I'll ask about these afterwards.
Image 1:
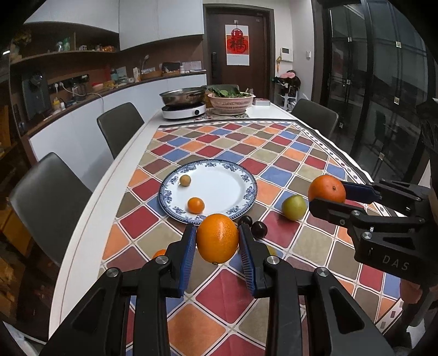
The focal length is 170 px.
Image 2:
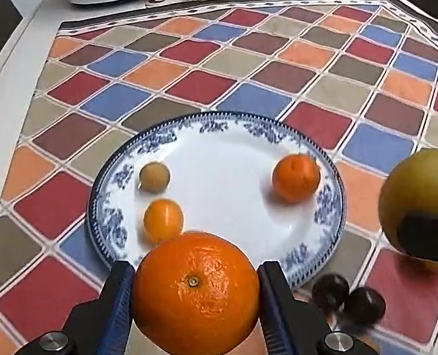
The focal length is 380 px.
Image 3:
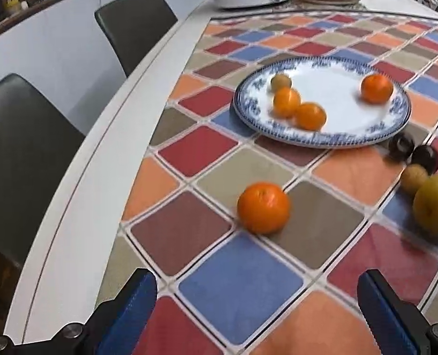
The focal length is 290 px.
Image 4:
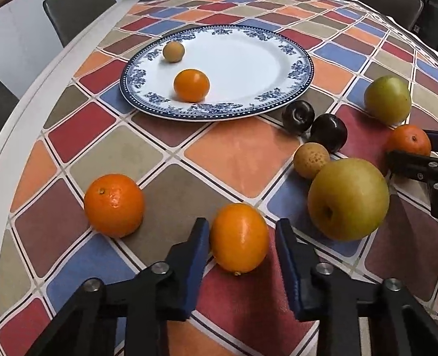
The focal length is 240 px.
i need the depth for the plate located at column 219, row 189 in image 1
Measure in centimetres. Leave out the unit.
38.3
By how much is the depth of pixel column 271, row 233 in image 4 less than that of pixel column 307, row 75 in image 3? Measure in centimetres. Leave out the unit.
24.5
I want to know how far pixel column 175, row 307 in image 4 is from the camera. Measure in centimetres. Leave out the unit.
6.9
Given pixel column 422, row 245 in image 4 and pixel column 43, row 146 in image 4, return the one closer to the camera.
pixel column 422, row 245 in image 4
